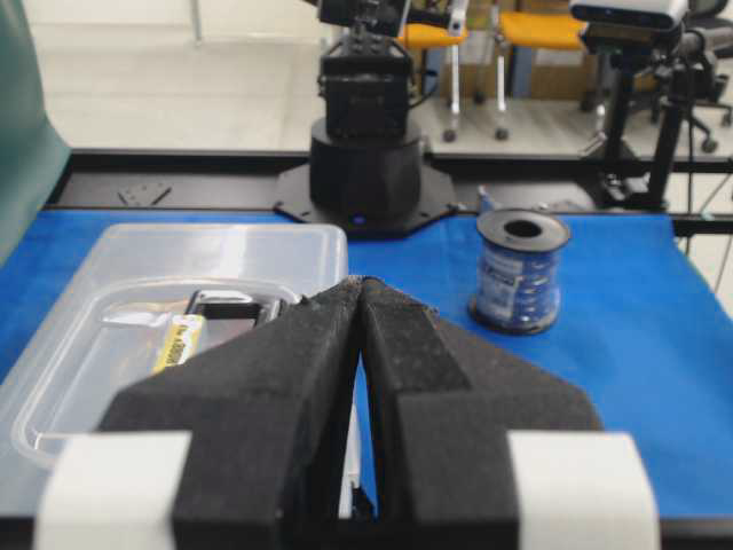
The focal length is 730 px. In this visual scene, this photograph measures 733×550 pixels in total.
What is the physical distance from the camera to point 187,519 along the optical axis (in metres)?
0.071

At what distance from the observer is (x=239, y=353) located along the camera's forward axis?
10.8 cm

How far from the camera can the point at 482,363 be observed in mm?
103

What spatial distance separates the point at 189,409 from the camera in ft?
0.281

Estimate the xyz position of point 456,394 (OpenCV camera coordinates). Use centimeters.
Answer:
(1.3, 1.5, 8.9)

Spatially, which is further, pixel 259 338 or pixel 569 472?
pixel 259 338

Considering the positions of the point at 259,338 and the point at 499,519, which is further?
the point at 259,338

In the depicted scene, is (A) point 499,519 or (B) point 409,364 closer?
(A) point 499,519

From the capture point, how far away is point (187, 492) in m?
0.073

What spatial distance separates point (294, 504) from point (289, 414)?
0.034 ft

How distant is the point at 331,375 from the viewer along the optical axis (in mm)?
115

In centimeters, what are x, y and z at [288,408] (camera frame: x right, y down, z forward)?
(-0.8, 1.7, 8.8)

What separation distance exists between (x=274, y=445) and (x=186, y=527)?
13 millimetres

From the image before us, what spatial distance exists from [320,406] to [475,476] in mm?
36

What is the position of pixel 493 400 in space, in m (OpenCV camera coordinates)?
(0.017, 0.016, 0.087)

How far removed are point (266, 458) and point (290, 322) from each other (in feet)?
0.157

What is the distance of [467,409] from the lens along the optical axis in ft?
0.280

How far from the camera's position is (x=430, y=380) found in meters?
0.097

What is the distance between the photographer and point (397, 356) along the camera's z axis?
106 mm

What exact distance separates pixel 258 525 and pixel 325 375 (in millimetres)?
39
